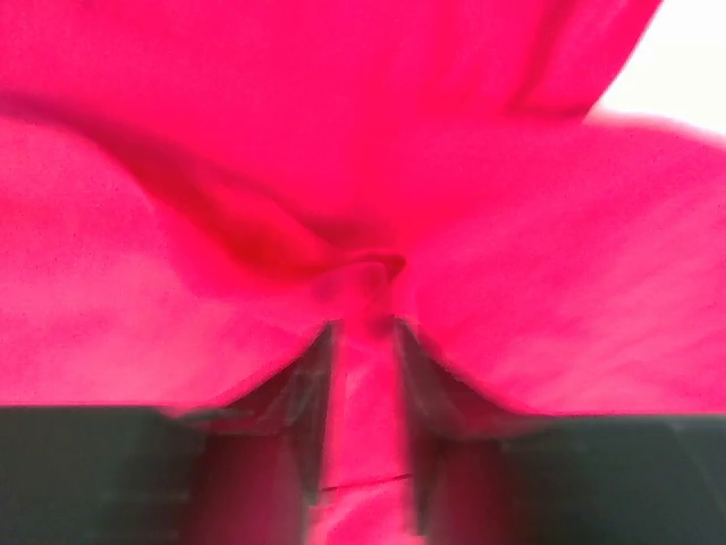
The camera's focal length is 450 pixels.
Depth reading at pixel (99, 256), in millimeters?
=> It's 150 mm away.
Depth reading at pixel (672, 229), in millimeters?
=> 181 mm.
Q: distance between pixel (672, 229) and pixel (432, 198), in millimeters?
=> Straight line: 106 mm.
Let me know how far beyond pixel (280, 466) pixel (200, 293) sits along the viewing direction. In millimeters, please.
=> Pixel (200, 293) is 89 mm farther back.
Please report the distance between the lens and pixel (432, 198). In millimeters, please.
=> About 153 mm.
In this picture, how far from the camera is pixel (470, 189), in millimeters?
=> 154 mm, roughly.
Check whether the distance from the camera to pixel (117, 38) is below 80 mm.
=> No
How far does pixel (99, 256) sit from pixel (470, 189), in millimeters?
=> Best guess: 129 mm.
